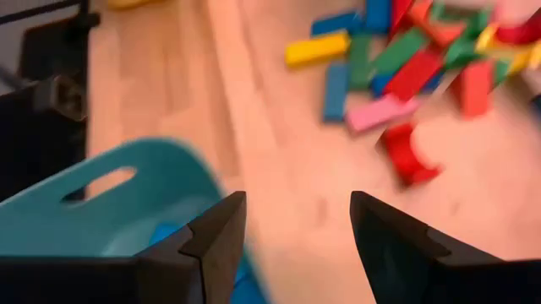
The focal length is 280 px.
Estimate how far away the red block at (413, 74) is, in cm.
30.0
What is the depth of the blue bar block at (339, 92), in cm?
32.0
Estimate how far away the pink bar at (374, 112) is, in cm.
30.3
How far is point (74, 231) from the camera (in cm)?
25.1
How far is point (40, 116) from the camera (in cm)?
31.1
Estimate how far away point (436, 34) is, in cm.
30.5
